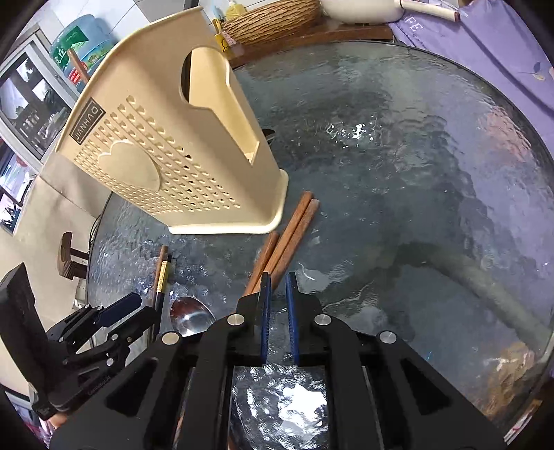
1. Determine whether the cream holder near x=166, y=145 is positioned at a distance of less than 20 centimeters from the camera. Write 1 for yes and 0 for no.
1
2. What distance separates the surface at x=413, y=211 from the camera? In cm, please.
13.1 centimeters
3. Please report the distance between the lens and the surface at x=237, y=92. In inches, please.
4.5 inches
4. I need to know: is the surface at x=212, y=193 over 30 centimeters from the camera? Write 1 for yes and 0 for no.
0
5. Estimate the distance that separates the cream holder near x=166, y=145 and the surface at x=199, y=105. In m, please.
0.057 meters
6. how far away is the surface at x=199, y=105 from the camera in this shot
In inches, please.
5.0 inches
